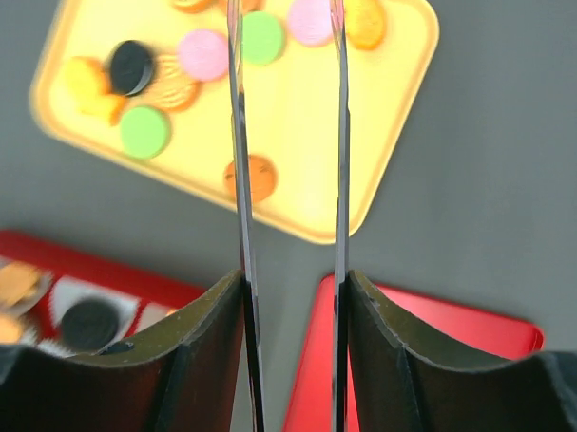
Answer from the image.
**Question:** To reach the green disc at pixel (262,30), which way would the orange cookie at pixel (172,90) need to slide across the image, right or left?
**Answer:** Right

**Question:** Suppose the gripper extends 16 cm forward. Do the fingertips end up beyond the point level with the orange cookie?
**Answer:** Nope

